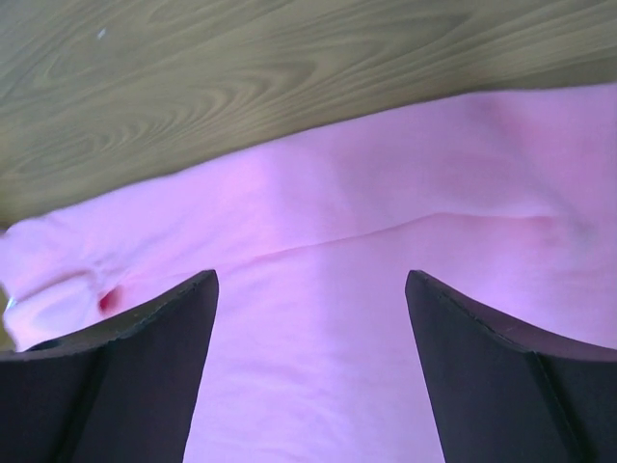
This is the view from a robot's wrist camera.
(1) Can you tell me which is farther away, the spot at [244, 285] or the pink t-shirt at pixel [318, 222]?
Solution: spot at [244, 285]
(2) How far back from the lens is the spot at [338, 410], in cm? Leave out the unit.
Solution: 30.6
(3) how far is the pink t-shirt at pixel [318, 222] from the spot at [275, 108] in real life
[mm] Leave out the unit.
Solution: 91
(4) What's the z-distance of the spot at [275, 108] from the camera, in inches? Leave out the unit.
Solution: 11.5
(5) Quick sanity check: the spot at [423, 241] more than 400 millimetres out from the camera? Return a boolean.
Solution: false
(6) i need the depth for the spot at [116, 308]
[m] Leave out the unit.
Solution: 0.417
